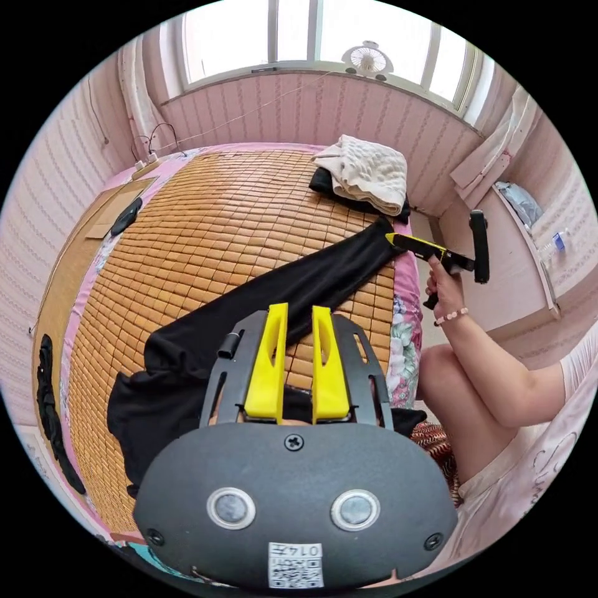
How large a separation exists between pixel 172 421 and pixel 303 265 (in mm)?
403

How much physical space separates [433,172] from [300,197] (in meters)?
1.519

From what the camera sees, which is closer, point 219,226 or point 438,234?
point 219,226

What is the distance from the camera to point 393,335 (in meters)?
0.361

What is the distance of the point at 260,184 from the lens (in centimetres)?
54.0

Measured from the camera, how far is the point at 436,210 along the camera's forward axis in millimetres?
1377

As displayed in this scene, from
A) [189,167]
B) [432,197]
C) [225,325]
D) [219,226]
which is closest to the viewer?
[225,325]

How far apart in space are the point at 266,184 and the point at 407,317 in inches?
24.43

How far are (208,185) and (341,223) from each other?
550 mm

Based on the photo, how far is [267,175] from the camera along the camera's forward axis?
0.564 metres

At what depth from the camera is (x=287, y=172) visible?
1.879 feet

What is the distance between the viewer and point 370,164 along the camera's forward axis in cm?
46.7

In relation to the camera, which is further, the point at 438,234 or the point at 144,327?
the point at 438,234

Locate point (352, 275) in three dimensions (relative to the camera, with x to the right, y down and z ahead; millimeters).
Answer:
(120, -67, 389)

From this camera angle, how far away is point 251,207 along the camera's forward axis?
49.1 cm

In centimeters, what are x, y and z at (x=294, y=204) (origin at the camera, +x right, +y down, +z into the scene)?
(-1.8, -31.3, 49.7)

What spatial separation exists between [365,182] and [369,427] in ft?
1.932

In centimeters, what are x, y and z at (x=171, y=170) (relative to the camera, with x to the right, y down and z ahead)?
(-72.1, -74.7, 63.8)

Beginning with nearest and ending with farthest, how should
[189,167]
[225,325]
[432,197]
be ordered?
1. [225,325]
2. [189,167]
3. [432,197]

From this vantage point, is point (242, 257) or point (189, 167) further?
point (189, 167)

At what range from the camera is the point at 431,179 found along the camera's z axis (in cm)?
108.7

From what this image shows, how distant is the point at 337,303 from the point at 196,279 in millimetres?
348

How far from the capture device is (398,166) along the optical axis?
46.7 cm
